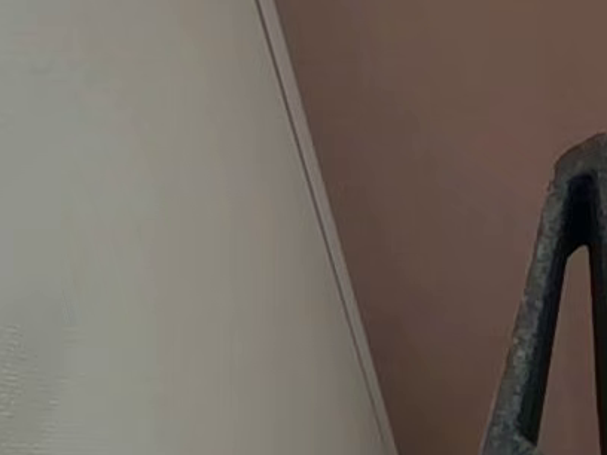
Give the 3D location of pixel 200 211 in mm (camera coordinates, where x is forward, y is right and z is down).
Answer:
(474, -44, -8)

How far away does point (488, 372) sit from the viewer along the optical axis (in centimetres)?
83.4

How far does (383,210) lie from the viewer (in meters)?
0.73

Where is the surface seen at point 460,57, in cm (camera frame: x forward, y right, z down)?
(64.2, 10.6, -11.5)

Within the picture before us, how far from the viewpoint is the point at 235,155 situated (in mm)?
529

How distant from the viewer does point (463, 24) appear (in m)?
0.62

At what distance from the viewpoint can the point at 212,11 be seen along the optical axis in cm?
50.7

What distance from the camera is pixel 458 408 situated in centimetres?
87.1

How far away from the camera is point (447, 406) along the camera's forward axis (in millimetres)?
872

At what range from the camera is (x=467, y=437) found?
35.14 inches

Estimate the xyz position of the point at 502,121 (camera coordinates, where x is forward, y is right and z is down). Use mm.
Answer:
(669, 140, -76)

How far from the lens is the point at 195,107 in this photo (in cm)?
48.0
